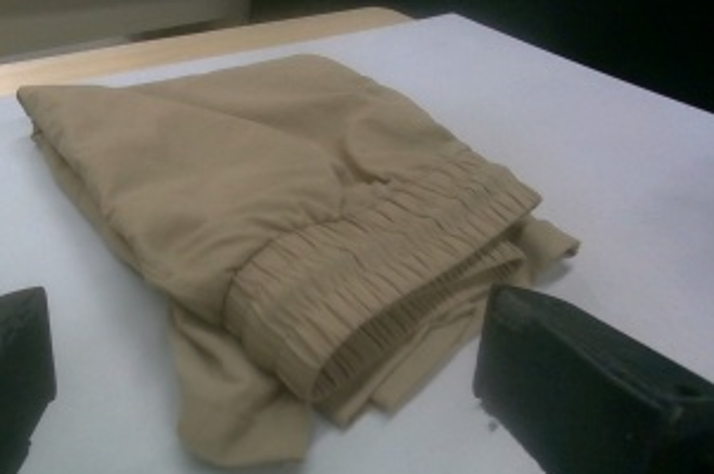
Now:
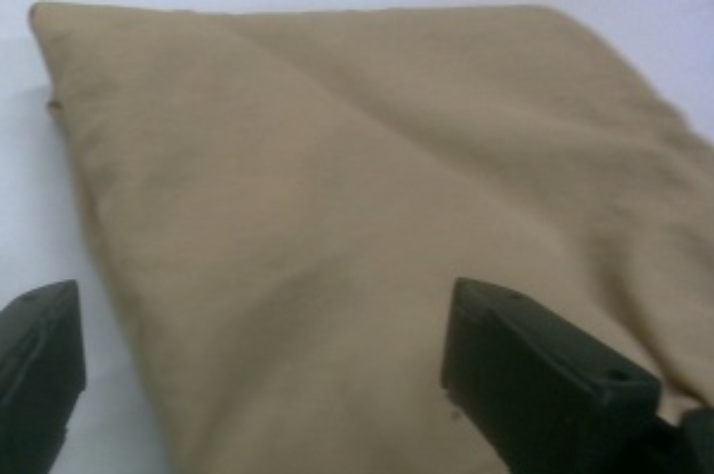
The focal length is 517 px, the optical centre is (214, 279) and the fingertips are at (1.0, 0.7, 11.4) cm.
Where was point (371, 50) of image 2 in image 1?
[202, 87]
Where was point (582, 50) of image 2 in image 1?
[322, 66]
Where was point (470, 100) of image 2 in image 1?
[259, 96]
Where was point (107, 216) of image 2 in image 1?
[74, 164]
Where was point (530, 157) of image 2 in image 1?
[291, 110]
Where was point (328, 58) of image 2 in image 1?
[177, 92]
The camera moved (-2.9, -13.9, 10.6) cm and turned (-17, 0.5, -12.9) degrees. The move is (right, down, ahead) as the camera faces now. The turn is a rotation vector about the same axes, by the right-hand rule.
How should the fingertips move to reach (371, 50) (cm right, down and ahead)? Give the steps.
Match in image 1: (202, 87)
Lens distortion: small
Corrected for the turn = (202, 87) rotated by (17, -0.5, 12.9) degrees = (265, -112)
Parallax in y = -112 - 50 = -162 px
Pixels from centre = -112 - 279 = -391 px
Depth = (focal length * move down - pixels from centre * move ahead) / parallax = (517 * (-13.9) - (-391) * 10.6) / (-162) = (-7186.3 - (-4144.6)) / (-162) = -3041.7 / (-162) = 18.8 cm
Right of the camera = (x - centre x) * depth / focal length = (371 - 214) * 18.8 / 517 = 5.7 cm
Down from the camera = (y - centre y) * depth / focal length = (50 - 279) * 18.8 / 517 = -8.3 cm
From the fingertips = (right, down, depth) - fingertips = (5.7, -8.3, 18.8) - (1.0, 0.7, 11.4) = (4.7, -9.0, 7.4) cm
Between the fingers? no
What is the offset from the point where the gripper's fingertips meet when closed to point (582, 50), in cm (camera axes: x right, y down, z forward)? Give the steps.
Match in image 1: (322, 66)
Lens distortion: small
Corrected for the turn = (322, 66) rotated by (17, -0.5, 12.9) degrees = (409, -105)
Parallax in x = 409 - 582 = -173 px
Pixels from centre = 409 - 214 = 195 px
Depth = (focal length * move right - pixels from centre * move ahead) / parallax = (517 * (-2.9) - 195 * 10.6) / (-173) = (-1499.3 - 2067) / (-173) = -3566.3 / (-173) = 20.6 cm
Right of the camera ~ 14.9 cm
Down from the camera ~ -9.2 cm
From the fingertips = (right, down, depth) - fingertips = (14.9, -9.2, 20.6) - (1.0, 0.7, 11.4) = (13.9, -9.9, 9.2) cm
Between the fingers? no
